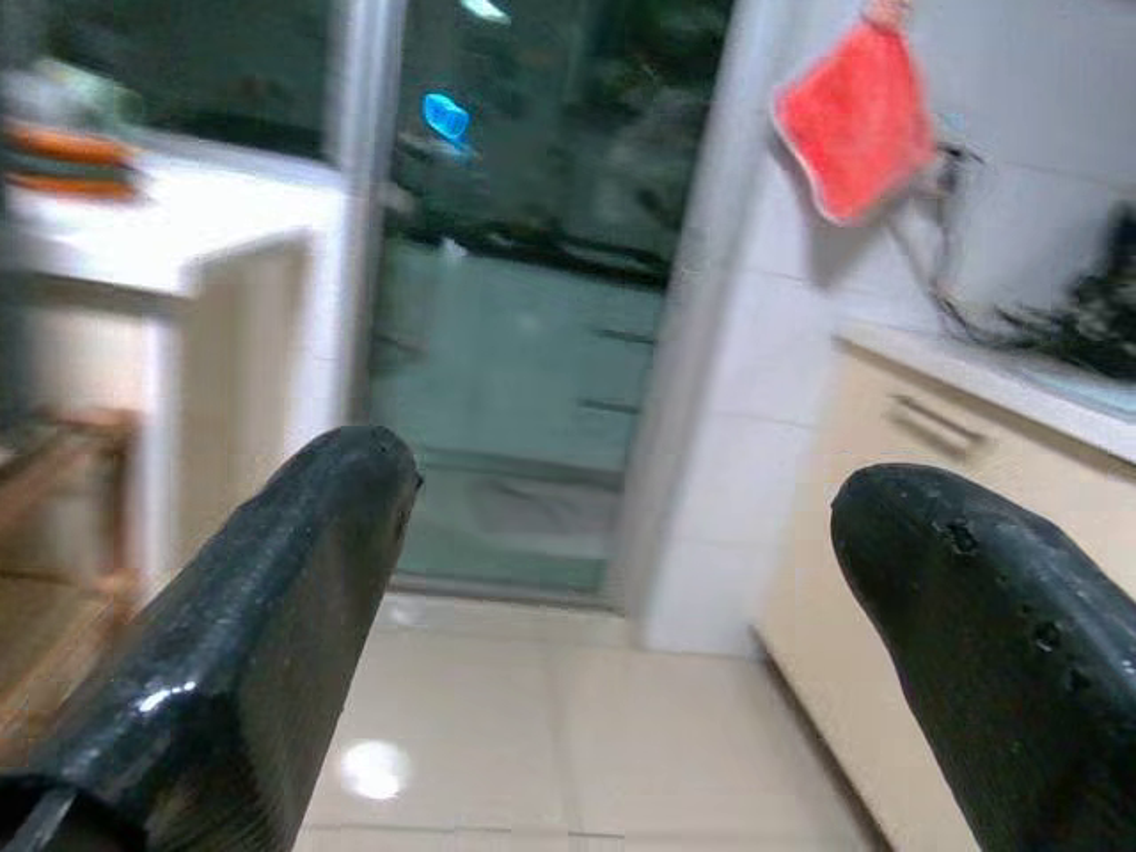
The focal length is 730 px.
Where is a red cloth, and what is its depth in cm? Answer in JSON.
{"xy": [858, 116], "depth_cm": 111.4}
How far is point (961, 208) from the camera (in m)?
1.22
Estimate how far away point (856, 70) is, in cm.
110.8
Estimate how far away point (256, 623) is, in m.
0.06
